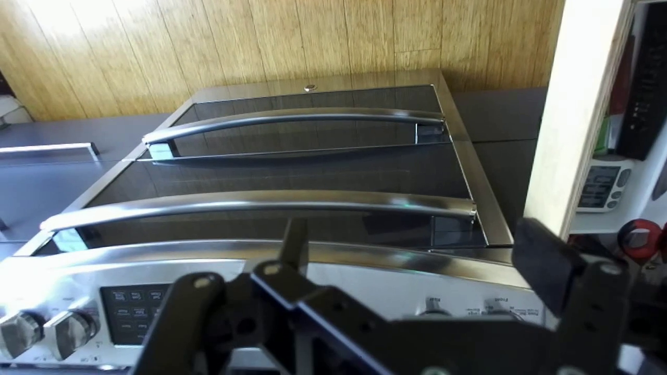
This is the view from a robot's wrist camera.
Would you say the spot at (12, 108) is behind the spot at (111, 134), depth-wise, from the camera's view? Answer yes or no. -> yes
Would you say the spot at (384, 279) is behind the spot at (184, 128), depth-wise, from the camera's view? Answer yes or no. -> no
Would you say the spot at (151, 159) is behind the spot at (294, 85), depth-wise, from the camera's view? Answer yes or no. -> no
